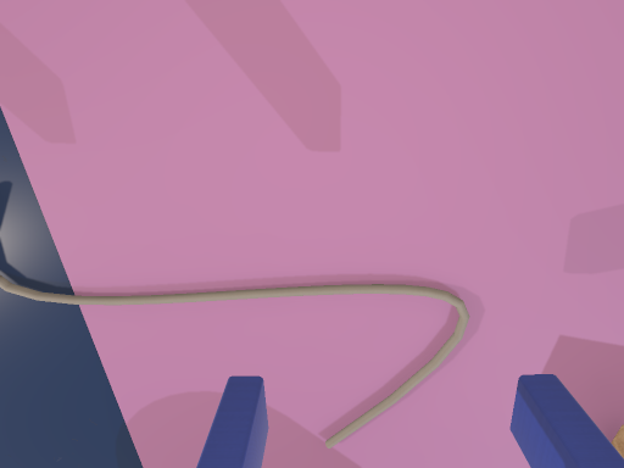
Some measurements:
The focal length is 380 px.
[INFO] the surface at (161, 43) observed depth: 118 mm.
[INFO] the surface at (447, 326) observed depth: 146 mm.
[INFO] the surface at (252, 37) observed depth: 115 mm.
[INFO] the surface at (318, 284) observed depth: 144 mm.
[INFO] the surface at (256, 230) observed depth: 138 mm.
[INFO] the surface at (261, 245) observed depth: 140 mm.
